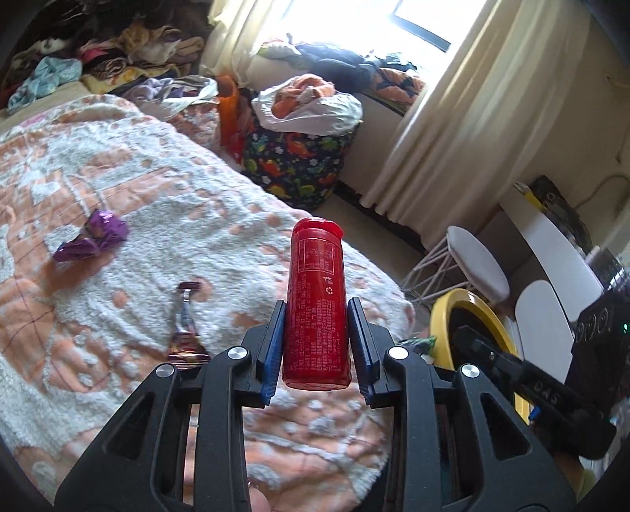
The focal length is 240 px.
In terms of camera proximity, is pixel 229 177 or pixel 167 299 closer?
pixel 167 299

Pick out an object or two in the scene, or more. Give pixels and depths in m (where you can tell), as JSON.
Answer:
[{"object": "dark red wrapper", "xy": [187, 327], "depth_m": 0.145}, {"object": "purple wrapper", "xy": [93, 236]}, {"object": "white desk", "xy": [551, 244]}, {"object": "red canister", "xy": [317, 303], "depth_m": 0.106}, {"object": "orange-and-white blanket", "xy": [158, 189], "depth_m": 0.220}, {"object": "dinosaur-print laundry bag", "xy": [295, 166], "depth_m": 1.033}]

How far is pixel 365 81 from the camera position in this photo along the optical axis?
1.058 metres

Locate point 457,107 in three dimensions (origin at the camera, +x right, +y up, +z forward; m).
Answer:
(0.682, 0.685, 0.857)

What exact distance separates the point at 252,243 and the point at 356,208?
1273 millimetres

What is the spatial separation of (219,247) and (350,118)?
94.7cm

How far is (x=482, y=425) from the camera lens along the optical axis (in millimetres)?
40

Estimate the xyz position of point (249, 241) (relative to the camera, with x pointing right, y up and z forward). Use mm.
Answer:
(-70, 10, 254)

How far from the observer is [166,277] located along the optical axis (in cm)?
17.9

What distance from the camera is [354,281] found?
0.278 metres

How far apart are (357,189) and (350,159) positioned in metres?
0.180

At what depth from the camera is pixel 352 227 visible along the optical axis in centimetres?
132.7

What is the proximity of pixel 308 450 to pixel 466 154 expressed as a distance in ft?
4.363

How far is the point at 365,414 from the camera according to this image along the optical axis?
17.4cm

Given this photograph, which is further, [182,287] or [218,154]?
[218,154]

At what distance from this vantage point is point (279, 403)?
5.87 inches

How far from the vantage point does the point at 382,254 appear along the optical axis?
4.201 ft
